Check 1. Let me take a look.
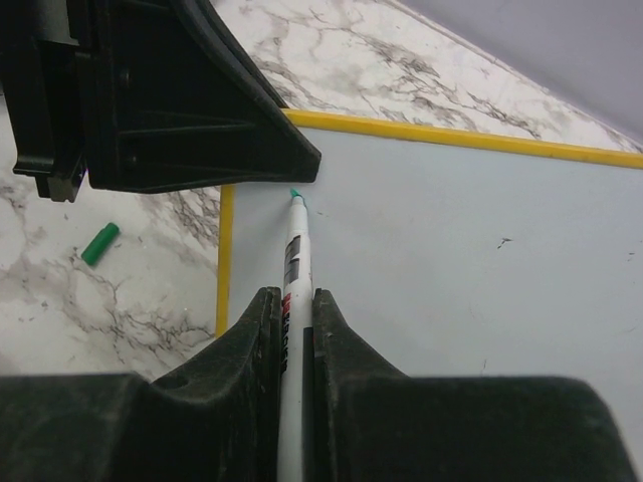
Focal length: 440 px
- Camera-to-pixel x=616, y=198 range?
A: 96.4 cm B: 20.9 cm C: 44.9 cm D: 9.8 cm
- B
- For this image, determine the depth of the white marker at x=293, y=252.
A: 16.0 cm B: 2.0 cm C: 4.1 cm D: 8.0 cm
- A
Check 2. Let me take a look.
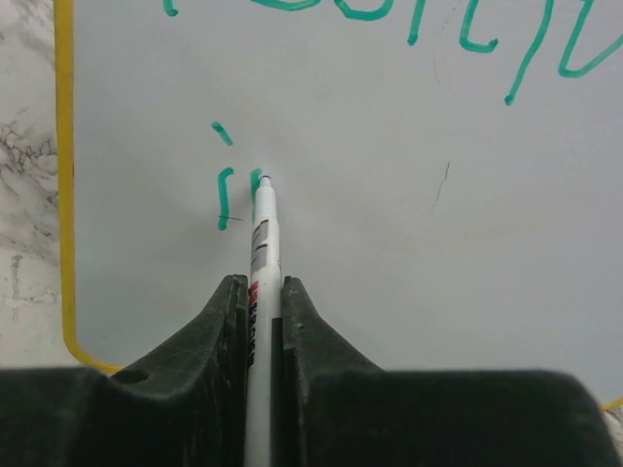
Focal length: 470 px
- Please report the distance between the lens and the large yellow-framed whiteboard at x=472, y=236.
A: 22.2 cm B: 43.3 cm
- A
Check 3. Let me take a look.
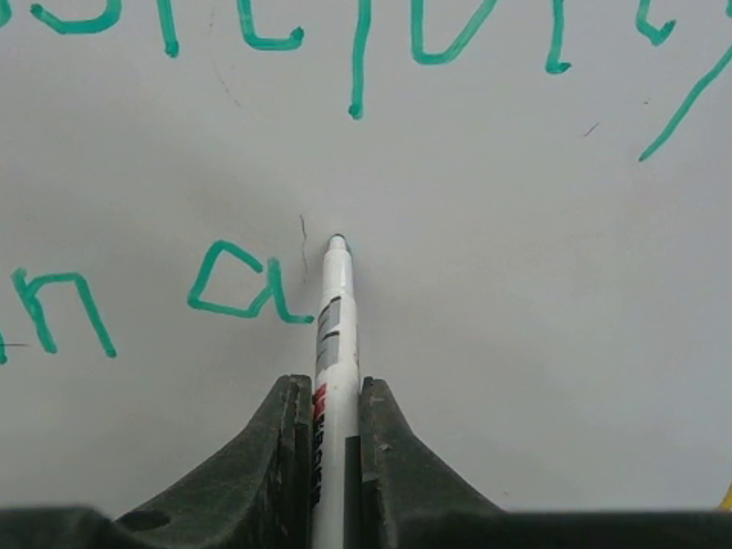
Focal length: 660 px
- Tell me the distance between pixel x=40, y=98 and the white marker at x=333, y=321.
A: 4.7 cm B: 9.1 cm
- B
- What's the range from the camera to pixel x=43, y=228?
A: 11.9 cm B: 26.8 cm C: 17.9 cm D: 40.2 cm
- C
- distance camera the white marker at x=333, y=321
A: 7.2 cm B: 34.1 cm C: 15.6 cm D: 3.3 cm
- C
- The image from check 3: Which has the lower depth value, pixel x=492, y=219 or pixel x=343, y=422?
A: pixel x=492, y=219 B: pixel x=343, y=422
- B
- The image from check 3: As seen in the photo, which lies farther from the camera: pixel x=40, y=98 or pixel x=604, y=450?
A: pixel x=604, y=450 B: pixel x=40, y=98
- A
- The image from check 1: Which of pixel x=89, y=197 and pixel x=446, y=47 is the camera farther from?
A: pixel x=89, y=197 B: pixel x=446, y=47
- B
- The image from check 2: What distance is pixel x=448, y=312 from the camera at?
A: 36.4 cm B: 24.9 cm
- B
